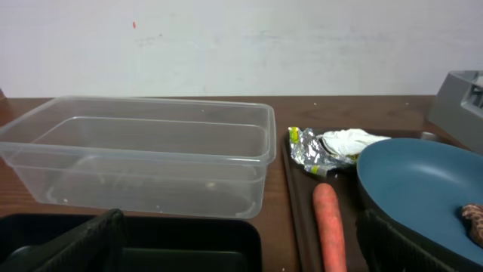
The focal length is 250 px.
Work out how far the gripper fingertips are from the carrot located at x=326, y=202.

21.6 cm

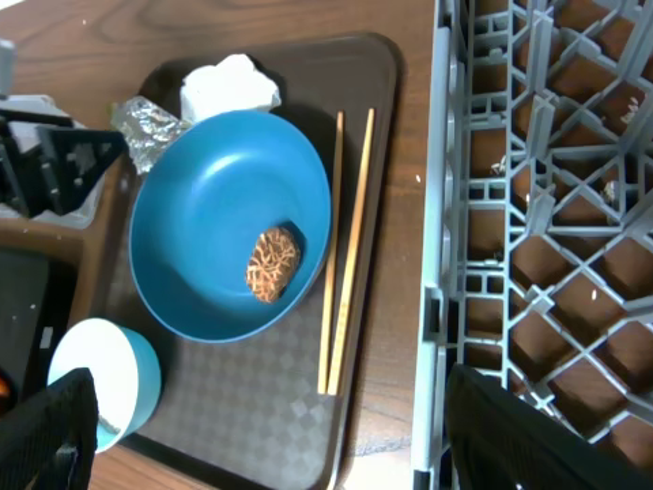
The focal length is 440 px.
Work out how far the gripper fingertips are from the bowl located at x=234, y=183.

35.3 cm

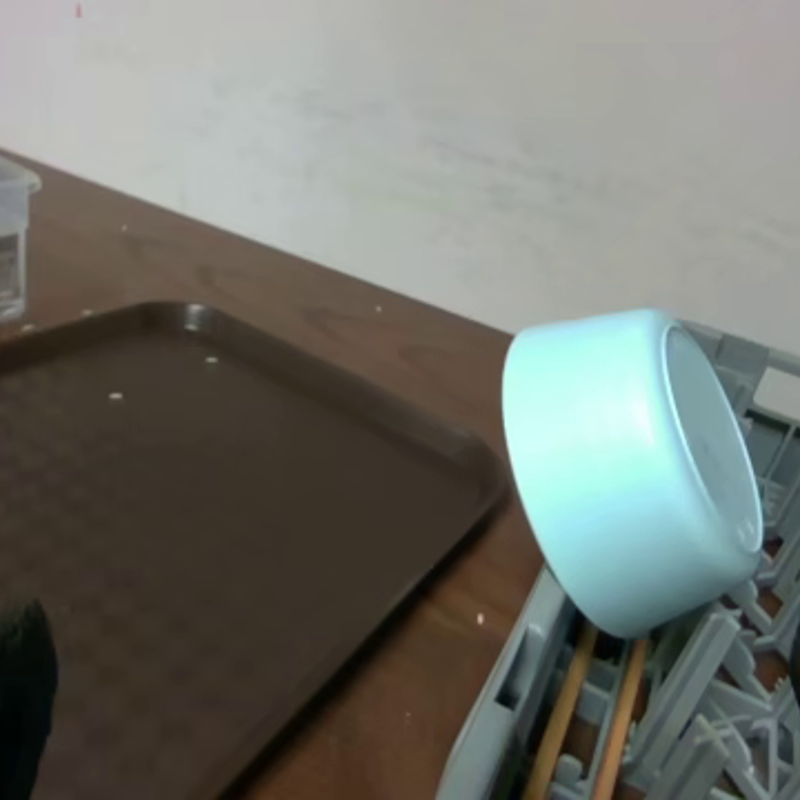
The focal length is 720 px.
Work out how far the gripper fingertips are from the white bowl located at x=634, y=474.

13.3 cm

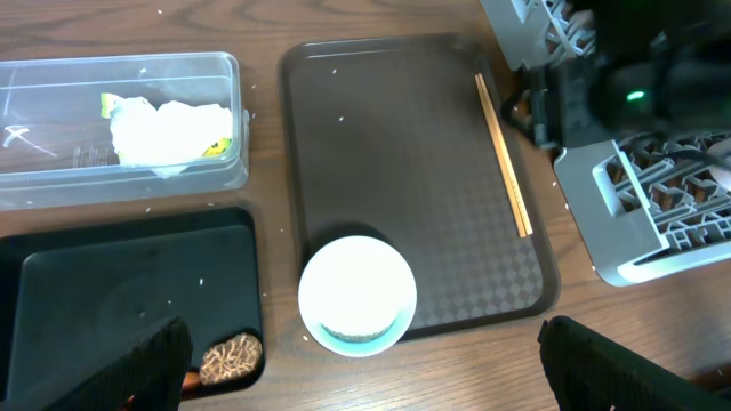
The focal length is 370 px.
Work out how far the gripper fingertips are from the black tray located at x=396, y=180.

38.5 cm

